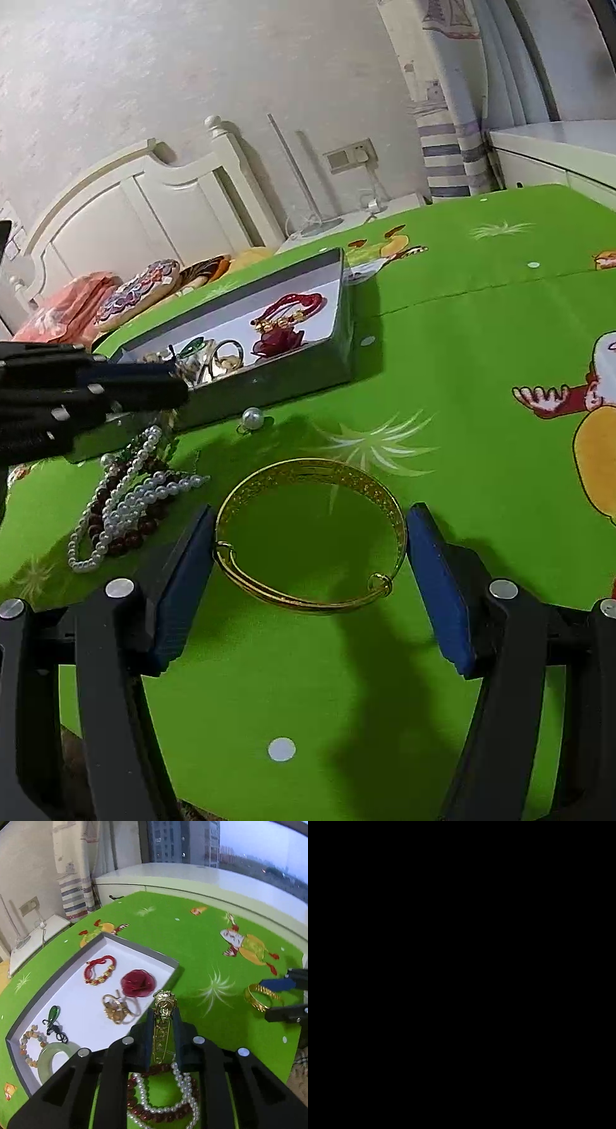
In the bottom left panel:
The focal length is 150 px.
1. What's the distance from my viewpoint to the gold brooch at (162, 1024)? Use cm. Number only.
12.2
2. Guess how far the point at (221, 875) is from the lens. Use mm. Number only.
439
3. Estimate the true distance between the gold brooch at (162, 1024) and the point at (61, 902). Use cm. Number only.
133.8
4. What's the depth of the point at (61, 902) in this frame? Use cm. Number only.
95.5
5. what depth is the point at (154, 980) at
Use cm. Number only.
21.1
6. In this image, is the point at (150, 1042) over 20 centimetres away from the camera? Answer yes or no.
No
